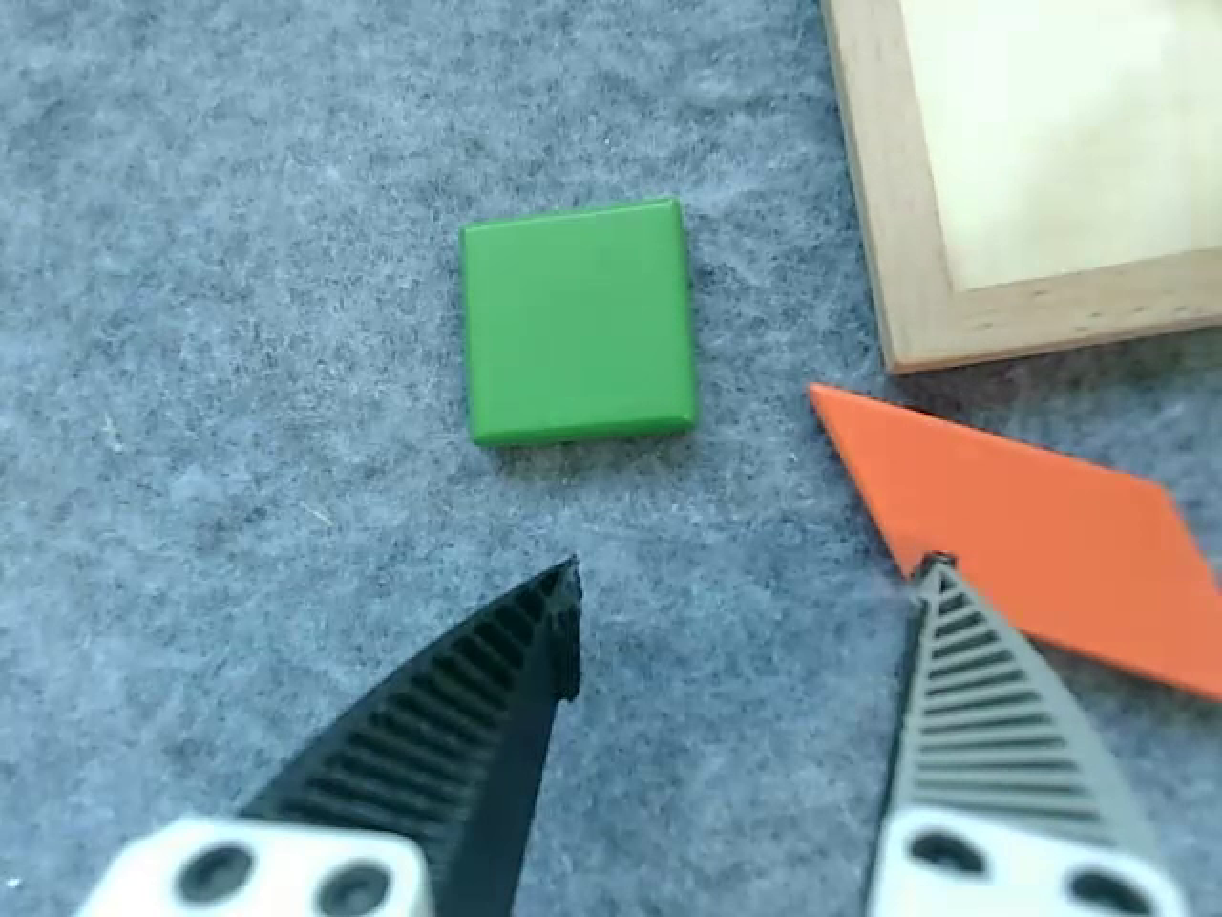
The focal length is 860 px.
### Could you tell me the width of the square located at (579,321) in centimetres?
3.4

### For this image, determine the depth of the square located at (579,321). Report lengths in centimetres.
12.9

